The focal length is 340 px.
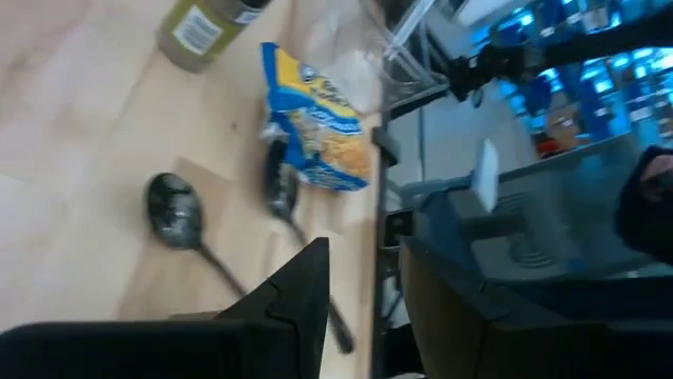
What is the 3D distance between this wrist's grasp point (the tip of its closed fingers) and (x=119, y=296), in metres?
0.170

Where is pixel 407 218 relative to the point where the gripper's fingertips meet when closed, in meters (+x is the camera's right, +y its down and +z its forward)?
(0.066, 0.009, 0.269)

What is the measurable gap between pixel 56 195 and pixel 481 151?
1.023 metres

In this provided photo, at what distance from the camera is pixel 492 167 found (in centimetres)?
102.1

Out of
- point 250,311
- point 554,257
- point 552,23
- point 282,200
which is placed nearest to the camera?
point 250,311

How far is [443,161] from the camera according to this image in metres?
2.803

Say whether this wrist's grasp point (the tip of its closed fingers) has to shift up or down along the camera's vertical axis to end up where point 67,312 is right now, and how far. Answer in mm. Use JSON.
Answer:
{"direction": "down", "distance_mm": 44}

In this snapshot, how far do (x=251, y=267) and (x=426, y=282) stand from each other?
8.22 inches

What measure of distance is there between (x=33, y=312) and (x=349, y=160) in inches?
9.70

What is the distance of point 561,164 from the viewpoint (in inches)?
41.94

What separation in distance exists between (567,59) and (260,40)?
0.604 meters

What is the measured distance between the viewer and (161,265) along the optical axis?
8.66 inches

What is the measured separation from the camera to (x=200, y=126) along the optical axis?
268 millimetres

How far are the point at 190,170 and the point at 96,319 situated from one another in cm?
11.2

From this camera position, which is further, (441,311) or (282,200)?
(282,200)

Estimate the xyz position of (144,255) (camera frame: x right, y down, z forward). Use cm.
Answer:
(-12.3, 3.9, 21.4)

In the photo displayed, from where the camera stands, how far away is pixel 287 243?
0.301 meters

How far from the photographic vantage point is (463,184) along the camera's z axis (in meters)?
1.080

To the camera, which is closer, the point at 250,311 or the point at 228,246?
the point at 250,311

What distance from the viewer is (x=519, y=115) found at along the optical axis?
5.053m

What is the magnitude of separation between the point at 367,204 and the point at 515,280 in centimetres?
112.5

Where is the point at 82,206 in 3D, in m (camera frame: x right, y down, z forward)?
(-0.149, 0.008, 0.197)

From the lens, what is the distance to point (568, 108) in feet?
14.886

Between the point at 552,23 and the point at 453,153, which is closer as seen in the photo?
the point at 453,153

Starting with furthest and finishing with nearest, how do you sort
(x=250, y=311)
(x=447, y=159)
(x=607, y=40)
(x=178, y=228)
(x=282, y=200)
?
(x=447, y=159) > (x=607, y=40) > (x=282, y=200) > (x=178, y=228) > (x=250, y=311)

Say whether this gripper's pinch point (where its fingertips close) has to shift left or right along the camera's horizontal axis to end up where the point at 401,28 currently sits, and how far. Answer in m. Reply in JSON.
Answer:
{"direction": "right", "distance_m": 0.091}

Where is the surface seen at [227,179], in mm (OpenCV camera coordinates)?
(-89, -11, 274)
